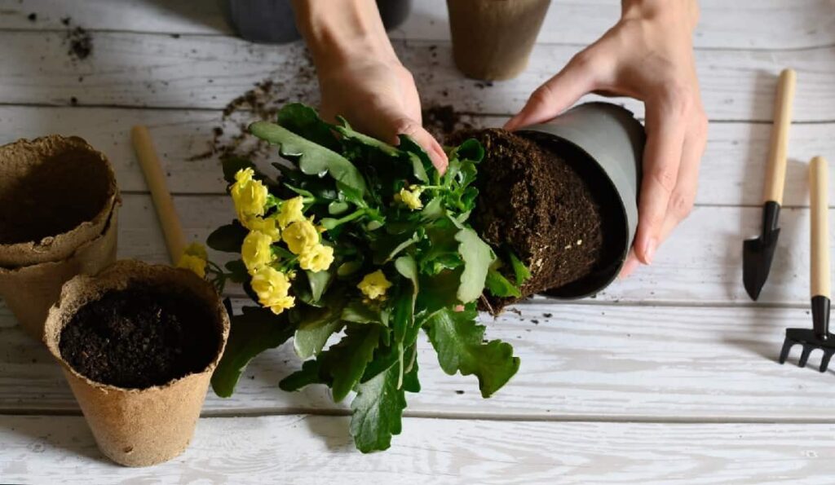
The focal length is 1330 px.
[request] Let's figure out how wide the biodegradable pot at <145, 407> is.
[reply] 9.5 centimetres
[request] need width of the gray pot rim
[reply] 12.9 centimetres
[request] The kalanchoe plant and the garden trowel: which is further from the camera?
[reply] the garden trowel
